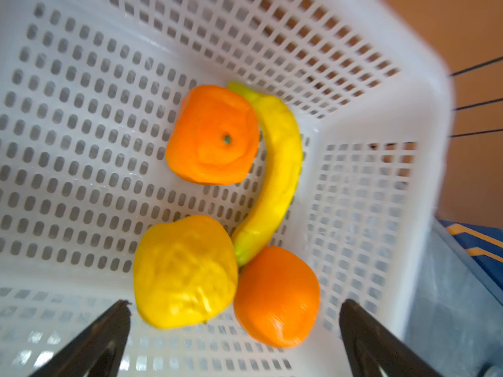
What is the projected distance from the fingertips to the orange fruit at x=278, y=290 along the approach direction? 0.051 metres in the pointing direction.
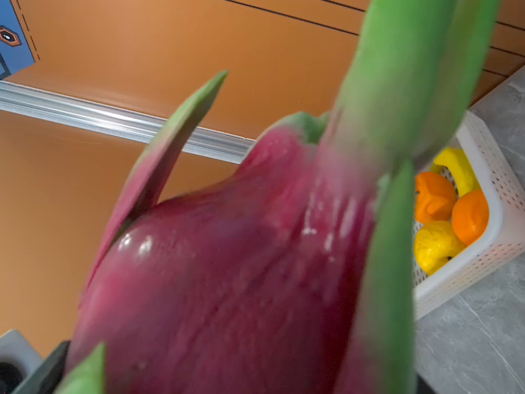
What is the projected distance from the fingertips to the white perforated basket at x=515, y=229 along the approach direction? 0.239 metres in the pointing direction.
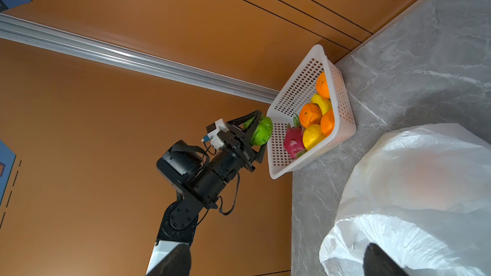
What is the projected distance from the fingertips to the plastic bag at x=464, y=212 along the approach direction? 0.094 metres in the pointing direction.
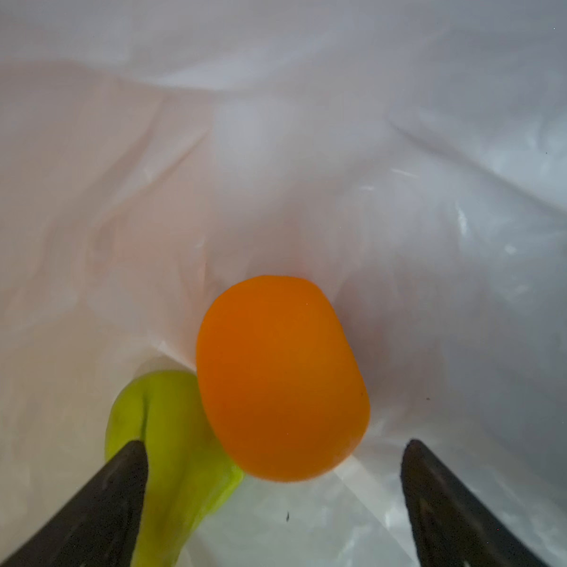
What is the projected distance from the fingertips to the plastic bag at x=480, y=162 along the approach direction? 0.087 metres in the pointing direction.
